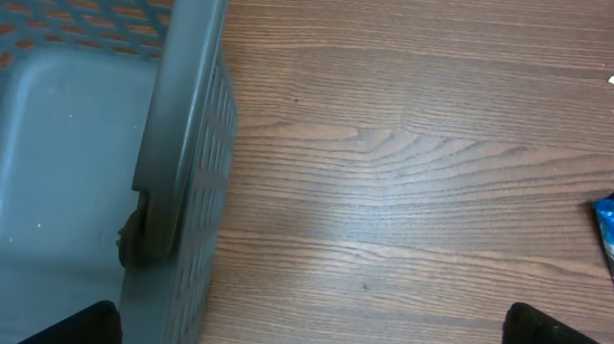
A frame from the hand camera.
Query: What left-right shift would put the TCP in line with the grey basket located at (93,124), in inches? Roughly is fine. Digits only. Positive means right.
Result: -9
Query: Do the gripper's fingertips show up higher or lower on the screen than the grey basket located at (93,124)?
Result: lower
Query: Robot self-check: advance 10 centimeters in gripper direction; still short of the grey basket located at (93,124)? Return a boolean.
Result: true
